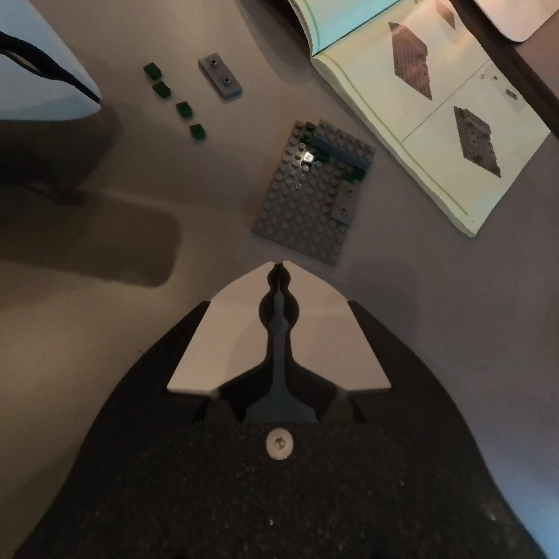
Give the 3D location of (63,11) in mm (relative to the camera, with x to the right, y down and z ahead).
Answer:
(-143, -177, 155)

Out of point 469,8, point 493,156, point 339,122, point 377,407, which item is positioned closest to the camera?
point 377,407

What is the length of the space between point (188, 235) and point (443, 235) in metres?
0.20

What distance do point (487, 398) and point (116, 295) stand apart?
272mm

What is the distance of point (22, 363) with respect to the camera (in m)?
0.12

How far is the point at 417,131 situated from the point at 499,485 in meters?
0.28

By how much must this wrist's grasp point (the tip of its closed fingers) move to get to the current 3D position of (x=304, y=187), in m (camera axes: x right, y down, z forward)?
(0.018, -0.059, 0.029)

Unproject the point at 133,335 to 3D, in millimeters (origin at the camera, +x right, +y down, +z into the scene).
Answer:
(-84, 33, 135)

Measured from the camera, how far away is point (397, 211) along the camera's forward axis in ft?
0.62

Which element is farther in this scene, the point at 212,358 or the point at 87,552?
the point at 212,358

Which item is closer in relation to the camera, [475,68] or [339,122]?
[339,122]

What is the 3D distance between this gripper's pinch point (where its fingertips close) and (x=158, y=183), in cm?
9.6

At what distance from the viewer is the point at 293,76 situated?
0.19 metres

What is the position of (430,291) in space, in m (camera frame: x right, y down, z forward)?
(0.119, 0.009, 0.185)

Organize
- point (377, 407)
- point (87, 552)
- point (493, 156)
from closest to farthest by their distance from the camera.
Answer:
point (87, 552)
point (377, 407)
point (493, 156)

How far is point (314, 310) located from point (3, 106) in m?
0.16

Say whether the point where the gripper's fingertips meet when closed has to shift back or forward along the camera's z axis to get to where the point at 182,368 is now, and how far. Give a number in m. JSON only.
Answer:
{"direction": "back", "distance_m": 0.075}

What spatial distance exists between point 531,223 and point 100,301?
0.36 meters

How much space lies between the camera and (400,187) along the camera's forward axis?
19.4 centimetres

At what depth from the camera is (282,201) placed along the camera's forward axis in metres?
0.16

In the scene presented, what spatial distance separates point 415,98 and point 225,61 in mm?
165

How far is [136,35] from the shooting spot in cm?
16.4

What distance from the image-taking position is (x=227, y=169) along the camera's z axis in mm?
164

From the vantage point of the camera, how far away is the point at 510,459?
17.7 cm

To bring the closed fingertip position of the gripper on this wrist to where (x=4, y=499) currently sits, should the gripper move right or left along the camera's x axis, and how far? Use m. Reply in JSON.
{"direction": "left", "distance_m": 0.132}

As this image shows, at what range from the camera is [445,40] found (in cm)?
22.8
